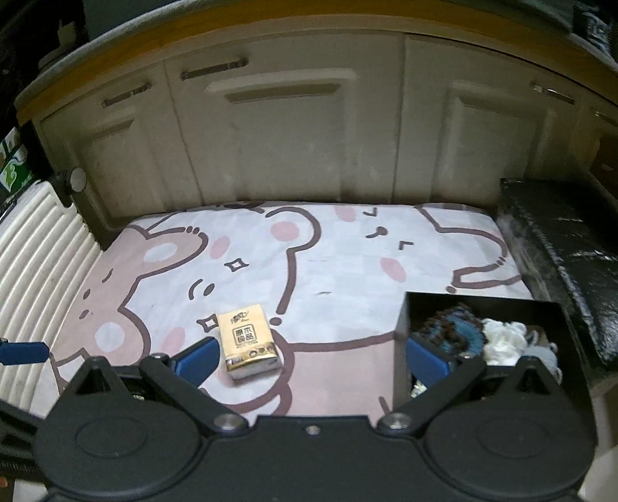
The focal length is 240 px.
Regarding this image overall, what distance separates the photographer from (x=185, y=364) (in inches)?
3.45

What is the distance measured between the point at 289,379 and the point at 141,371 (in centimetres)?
17.7

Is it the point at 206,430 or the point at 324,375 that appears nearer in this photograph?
the point at 206,430

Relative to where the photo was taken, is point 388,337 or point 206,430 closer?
point 206,430

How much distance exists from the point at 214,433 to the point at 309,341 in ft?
0.69

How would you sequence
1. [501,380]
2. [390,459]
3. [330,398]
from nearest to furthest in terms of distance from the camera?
[390,459] < [501,380] < [330,398]

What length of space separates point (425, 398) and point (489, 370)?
39mm

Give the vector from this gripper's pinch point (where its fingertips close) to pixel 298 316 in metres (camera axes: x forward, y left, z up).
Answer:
(0.145, 0.016, -0.022)

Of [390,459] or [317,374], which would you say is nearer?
[390,459]

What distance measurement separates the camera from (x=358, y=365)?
23.4cm

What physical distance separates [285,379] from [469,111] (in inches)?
17.98

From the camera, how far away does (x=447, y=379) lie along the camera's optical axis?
2.77 inches

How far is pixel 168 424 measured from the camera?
0.05 m

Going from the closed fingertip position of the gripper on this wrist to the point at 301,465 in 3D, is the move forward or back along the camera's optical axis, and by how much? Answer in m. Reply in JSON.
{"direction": "back", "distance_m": 0.089}

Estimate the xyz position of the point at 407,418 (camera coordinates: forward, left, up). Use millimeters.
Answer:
(54, -26, -42)

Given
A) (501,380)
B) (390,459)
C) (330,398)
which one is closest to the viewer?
(390,459)

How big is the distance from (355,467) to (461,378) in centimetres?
5.3

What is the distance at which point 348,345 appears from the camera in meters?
0.25

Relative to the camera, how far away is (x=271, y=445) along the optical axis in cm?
4.6

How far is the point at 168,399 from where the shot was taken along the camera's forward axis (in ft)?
0.20

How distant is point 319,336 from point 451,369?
0.19 metres

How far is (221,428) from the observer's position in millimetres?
50

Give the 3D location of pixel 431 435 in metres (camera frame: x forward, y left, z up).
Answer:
(0.046, -0.030, -0.043)

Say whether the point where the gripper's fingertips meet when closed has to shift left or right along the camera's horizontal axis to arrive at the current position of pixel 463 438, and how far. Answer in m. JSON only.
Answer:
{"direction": "right", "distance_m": 0.037}

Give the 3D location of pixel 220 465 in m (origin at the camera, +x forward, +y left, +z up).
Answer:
(0.038, 0.020, -0.044)

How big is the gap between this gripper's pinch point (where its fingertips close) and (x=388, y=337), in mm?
158

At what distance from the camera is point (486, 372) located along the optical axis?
2.90 inches
